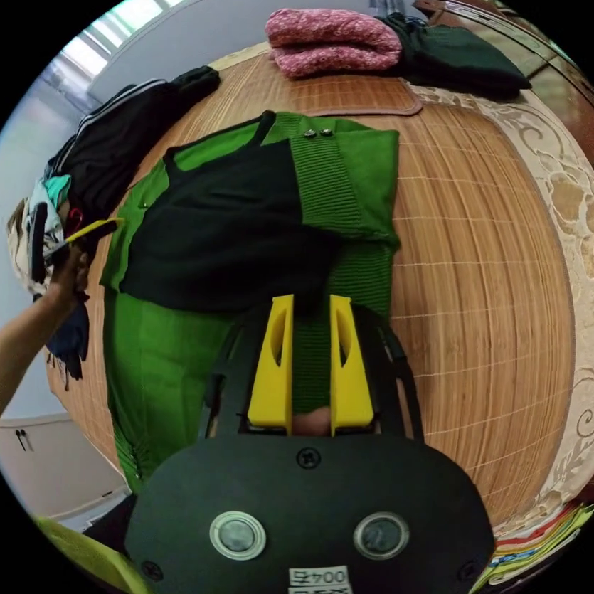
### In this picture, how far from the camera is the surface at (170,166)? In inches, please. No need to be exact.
11 in.

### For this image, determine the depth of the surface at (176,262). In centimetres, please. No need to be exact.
23 cm.

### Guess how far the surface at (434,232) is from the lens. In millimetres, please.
171 mm.

